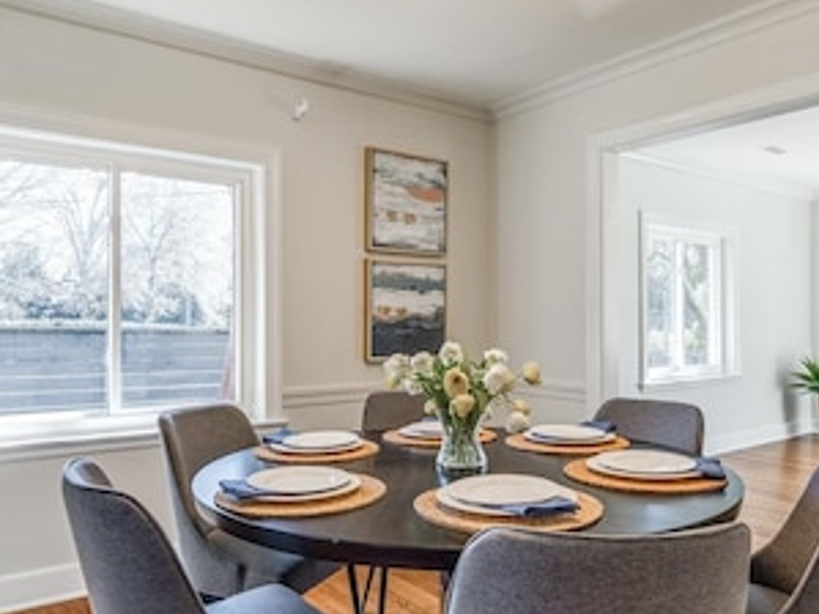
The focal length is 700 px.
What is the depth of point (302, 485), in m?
1.545
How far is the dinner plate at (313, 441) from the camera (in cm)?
203.0
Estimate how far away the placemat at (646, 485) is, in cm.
159.7
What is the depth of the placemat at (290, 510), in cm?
143.8
